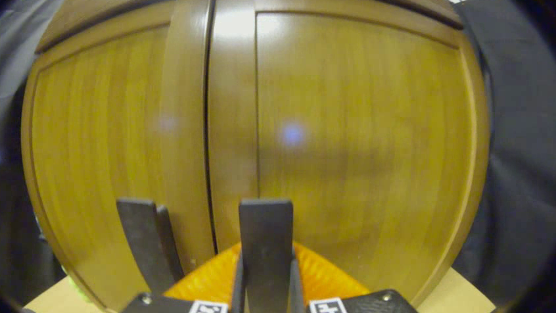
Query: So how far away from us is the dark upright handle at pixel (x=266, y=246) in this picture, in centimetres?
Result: approximately 11 centimetres
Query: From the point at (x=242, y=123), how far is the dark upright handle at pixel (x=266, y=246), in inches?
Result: approximately 3 inches
